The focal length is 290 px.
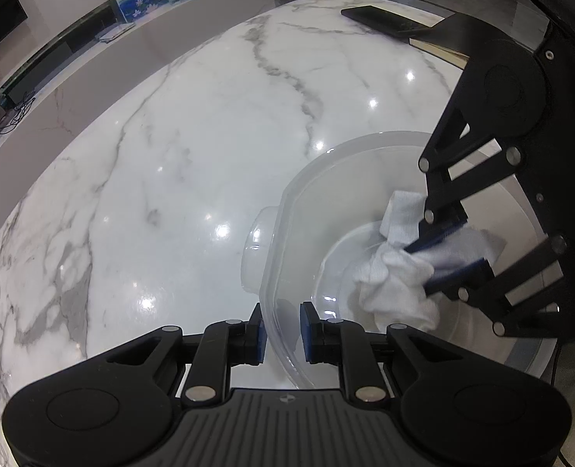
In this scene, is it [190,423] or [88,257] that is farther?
[88,257]

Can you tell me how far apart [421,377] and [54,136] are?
111.7 centimetres

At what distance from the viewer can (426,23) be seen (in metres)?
0.305

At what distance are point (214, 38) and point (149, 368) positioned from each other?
16.74 inches

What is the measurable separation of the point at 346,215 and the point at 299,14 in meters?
0.364

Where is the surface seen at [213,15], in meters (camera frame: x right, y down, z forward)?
(-0.292, -0.875, 0.897)

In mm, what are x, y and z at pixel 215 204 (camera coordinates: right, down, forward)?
(-50, -20, 197)

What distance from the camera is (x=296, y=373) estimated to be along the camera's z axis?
13.1cm

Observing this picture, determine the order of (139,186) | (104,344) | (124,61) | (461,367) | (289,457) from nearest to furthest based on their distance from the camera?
(289,457) → (461,367) → (104,344) → (139,186) → (124,61)

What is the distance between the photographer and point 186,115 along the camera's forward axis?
25.2cm

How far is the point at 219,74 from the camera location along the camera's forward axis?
0.919 feet

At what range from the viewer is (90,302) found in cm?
17.5

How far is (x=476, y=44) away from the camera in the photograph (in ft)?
0.787

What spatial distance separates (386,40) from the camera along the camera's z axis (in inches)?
11.09

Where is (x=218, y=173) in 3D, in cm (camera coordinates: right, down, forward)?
(-5.2, -4.5, 21.0)

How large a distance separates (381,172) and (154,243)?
15.9 centimetres

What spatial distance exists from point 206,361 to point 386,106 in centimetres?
23.3

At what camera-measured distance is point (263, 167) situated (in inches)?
8.12

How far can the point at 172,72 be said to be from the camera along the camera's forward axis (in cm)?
30.5

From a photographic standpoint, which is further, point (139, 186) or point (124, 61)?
point (124, 61)

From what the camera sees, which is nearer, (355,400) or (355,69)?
(355,400)

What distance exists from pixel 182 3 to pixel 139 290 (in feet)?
3.656

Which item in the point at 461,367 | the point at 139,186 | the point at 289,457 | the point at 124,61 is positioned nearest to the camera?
the point at 289,457
